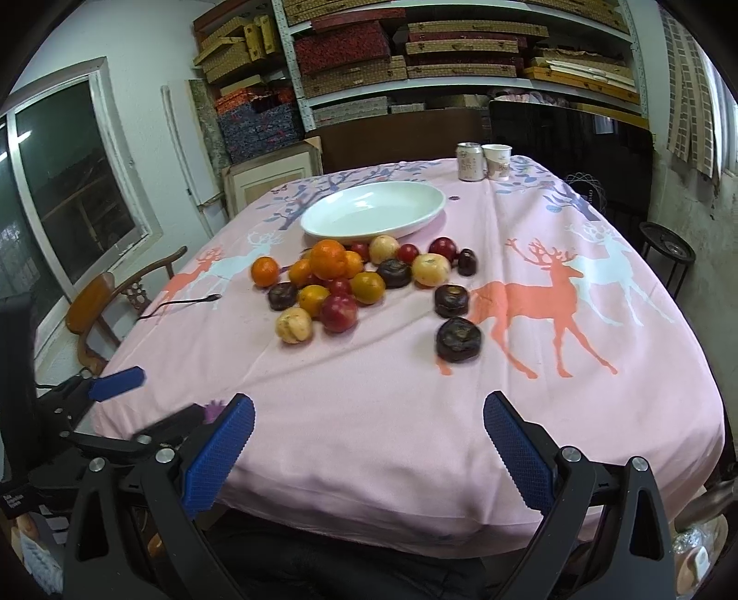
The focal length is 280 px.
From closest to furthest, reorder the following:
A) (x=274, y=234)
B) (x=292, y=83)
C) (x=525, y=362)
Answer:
1. (x=525, y=362)
2. (x=274, y=234)
3. (x=292, y=83)

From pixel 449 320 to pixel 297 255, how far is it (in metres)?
0.299

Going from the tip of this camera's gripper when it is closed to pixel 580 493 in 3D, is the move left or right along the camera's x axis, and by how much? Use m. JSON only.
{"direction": "right", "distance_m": 0.053}

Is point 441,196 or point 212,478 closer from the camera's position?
point 212,478

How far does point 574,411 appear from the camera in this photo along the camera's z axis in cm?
17.3

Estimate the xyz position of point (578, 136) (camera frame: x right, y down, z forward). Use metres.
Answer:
(0.976, -0.838, 0.866)

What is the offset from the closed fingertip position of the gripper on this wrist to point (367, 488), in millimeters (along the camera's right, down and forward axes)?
(-4, 82, 39)

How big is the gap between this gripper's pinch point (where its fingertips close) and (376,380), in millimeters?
113

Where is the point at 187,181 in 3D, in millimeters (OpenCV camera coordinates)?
(-1042, -757, 1230)

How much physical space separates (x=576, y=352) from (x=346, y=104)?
59.48 inches

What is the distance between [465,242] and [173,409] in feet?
1.435

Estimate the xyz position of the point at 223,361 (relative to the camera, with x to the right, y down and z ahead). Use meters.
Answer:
(-0.172, 0.054, 0.296)

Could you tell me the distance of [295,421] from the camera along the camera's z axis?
0.219 metres

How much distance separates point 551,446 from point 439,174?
28.36 inches

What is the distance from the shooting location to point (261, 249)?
0.504m

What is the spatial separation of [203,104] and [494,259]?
1.874m

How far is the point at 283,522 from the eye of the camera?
0.619 feet

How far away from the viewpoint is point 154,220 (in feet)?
3.618

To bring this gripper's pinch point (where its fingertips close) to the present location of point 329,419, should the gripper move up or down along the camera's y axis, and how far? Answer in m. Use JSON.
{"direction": "down", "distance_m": 0.047}

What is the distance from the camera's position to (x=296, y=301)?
1.171 ft

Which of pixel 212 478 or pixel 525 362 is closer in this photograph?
pixel 212 478

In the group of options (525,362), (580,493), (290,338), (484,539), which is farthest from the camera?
(290,338)

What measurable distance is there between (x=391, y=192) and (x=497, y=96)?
1146mm

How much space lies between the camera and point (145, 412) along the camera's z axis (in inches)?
9.71

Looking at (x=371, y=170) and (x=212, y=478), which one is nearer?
(x=212, y=478)

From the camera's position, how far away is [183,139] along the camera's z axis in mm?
1111

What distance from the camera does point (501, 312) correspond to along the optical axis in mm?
271
